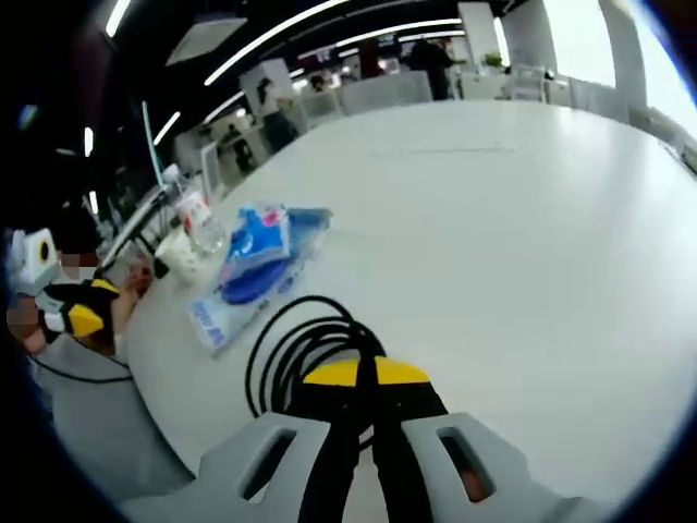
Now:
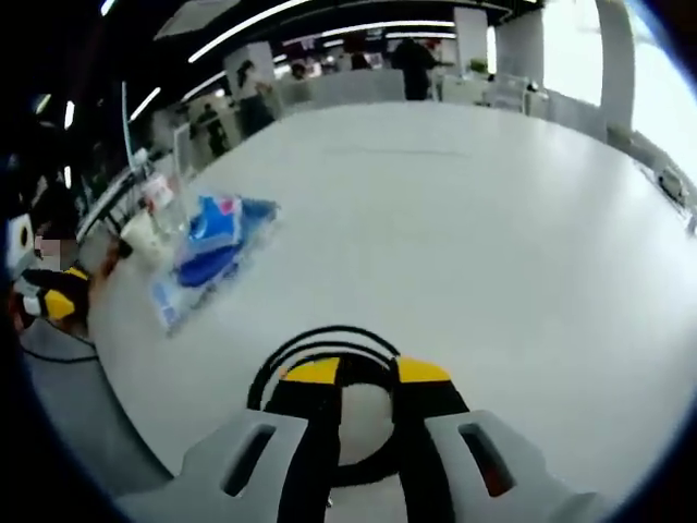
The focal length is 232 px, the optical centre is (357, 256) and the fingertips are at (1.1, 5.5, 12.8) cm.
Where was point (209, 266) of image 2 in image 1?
[259, 282]
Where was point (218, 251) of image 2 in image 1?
[267, 266]
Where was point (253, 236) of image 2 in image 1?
[305, 248]
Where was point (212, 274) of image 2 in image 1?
[264, 289]
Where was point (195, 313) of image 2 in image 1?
[246, 332]
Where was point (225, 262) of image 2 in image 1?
[277, 276]
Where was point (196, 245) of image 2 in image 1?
[244, 261]
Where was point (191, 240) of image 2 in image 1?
[237, 255]
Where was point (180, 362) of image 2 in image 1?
[227, 383]
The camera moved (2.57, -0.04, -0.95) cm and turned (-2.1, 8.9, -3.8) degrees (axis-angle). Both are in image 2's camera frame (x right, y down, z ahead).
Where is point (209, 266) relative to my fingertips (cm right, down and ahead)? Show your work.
In image 1: (259, 282)
Lens distortion: too large to triangulate
Estimated depth ≈ 23.1 cm
Right of the camera ≈ -17.4 cm
Down from the camera ≈ 1.2 cm
Offset = (right, down, depth) - fingertips = (-17.4, 1.2, 23.1) - (1.1, 5.5, 12.8) = (-18.5, -4.3, 10.3) cm
Between the fingers? no
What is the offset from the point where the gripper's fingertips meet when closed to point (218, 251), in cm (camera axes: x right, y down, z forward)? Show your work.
In image 1: (267, 266)
Lens distortion: too large to triangulate
Estimated depth ≈ 23.8 cm
Right of the camera ≈ -16.5 cm
Down from the camera ≈ -0.5 cm
Offset = (right, down, depth) - fingertips = (-16.5, -0.5, 23.8) - (1.1, 5.5, 12.8) = (-17.6, -6.0, 11.0) cm
Between the fingers? no
